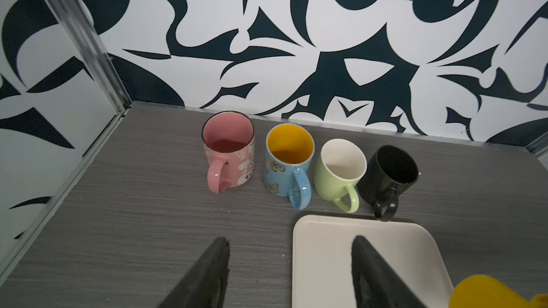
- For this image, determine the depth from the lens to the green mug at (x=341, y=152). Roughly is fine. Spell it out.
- Forty-one centimetres
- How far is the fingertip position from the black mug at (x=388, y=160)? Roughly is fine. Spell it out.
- Forty centimetres
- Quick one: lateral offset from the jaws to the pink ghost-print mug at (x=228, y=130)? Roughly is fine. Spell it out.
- Left by eleven centimetres
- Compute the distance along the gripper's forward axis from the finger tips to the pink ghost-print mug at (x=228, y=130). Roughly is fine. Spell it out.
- Twenty-nine centimetres
